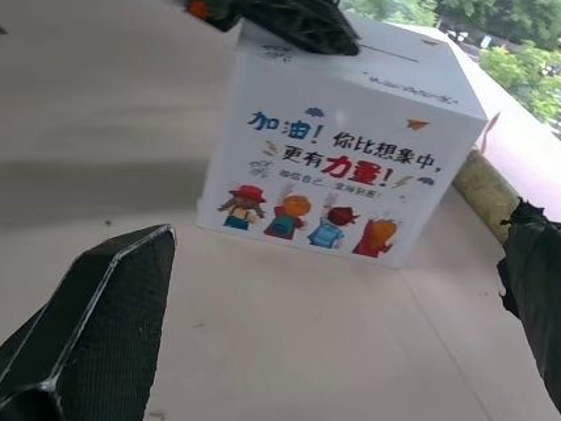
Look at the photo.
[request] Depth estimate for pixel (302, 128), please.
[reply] Roughly 33.7 cm
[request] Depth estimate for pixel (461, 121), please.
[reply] Roughly 32.4 cm
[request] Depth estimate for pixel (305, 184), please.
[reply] Roughly 36.4 cm
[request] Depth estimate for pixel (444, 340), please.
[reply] Roughly 37.7 cm
